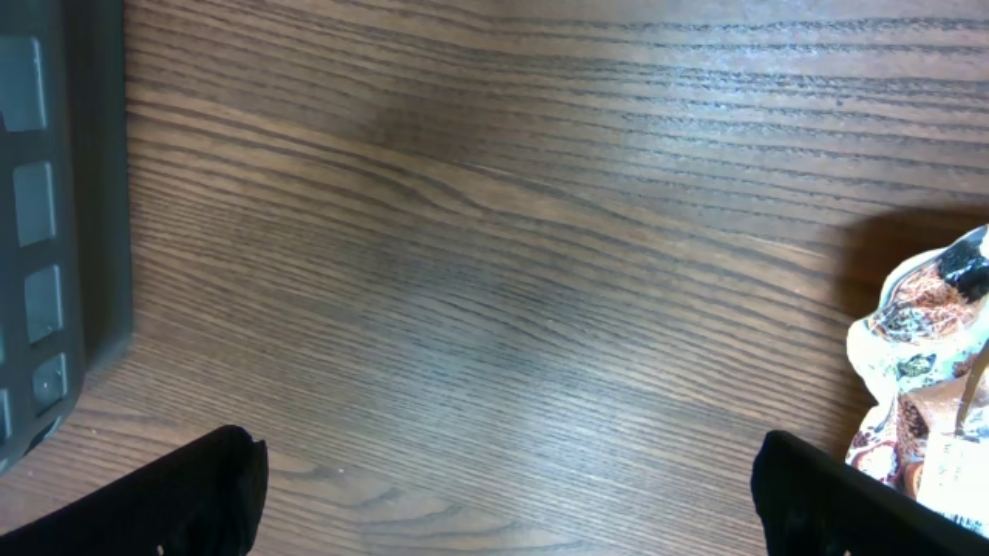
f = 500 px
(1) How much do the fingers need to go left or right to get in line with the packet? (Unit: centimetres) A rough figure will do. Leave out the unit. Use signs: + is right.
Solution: +15
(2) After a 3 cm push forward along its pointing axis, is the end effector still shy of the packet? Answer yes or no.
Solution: Yes.
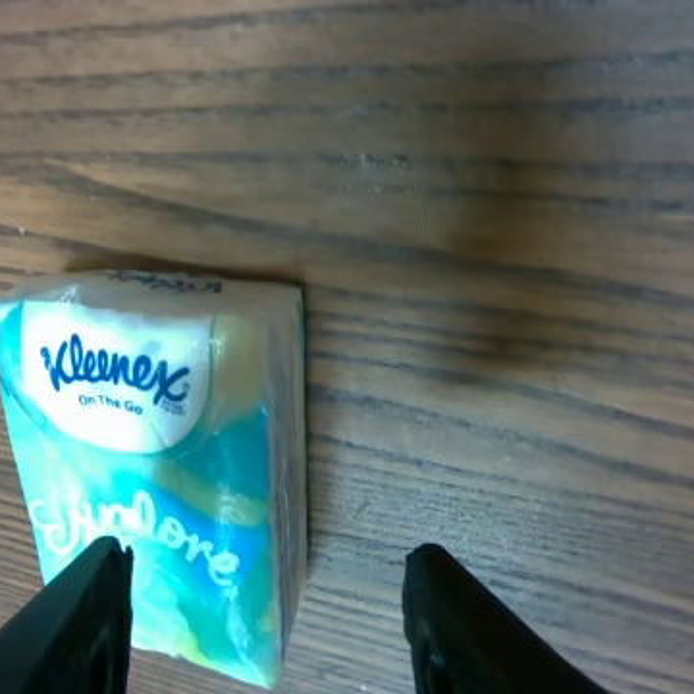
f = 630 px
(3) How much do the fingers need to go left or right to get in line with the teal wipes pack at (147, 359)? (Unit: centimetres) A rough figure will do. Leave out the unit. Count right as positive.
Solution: -2
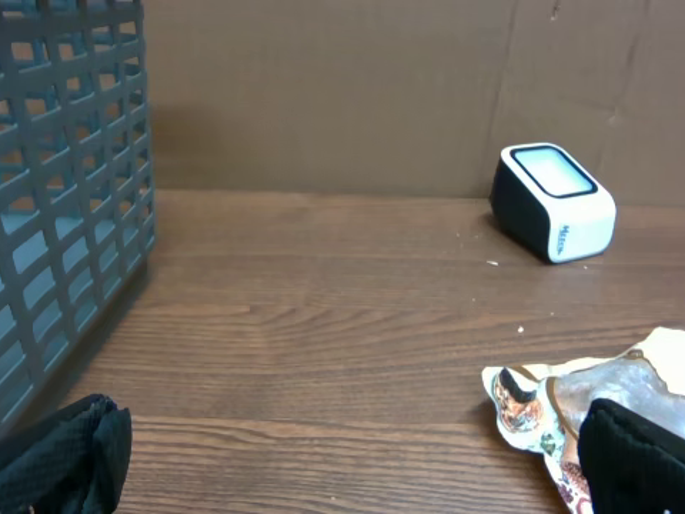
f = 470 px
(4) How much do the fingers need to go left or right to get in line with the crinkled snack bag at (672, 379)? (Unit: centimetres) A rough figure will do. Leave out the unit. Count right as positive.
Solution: +21
